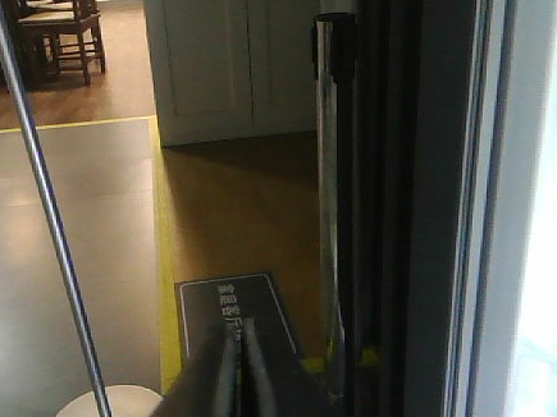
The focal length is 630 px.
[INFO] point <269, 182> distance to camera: 2.60 m
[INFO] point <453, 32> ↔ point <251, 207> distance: 1.98 m
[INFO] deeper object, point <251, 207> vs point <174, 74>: point <174, 74>
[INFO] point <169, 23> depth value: 2.86 m
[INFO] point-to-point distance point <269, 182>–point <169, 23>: 0.90 m
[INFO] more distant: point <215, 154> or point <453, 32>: point <215, 154>
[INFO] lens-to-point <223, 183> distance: 2.61 m
